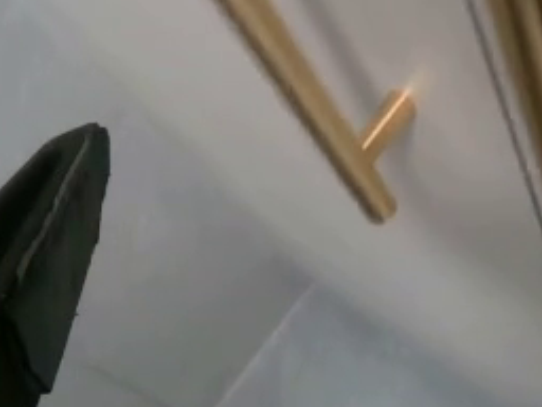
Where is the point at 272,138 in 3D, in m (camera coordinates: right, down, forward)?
(0.002, -0.039, 0.411)

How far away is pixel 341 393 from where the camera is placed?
2.692ft

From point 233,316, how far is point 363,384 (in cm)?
17.0

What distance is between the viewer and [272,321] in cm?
88.4

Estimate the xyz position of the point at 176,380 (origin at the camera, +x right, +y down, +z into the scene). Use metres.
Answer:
(-0.106, 0.202, 0.822)

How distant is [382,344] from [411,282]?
394 mm

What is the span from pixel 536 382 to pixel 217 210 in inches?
15.21

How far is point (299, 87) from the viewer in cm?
18.5

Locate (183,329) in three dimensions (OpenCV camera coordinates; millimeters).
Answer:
(-95, 138, 791)

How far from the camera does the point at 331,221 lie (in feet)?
1.564

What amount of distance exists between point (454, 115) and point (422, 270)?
0.208 meters

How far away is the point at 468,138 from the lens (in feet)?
0.730

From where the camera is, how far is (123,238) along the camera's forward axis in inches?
26.98

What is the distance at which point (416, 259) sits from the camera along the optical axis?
398mm

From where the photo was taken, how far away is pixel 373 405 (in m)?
0.796

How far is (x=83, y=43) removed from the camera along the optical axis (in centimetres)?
54.7
